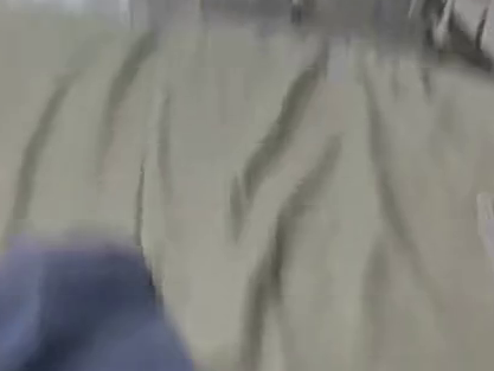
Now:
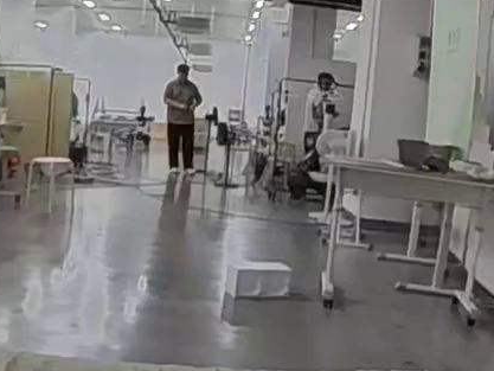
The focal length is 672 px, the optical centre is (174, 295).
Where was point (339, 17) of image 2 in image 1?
out of view
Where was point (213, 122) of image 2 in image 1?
out of view
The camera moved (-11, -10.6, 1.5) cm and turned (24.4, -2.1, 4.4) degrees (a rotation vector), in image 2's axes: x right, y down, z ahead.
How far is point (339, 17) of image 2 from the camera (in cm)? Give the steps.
In image 1: out of view, so can't triangulate
Estimated depth ≈ 703.9 cm
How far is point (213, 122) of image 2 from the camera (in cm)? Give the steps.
In image 1: out of view, so can't triangulate
Estimated depth ≈ 708.3 cm
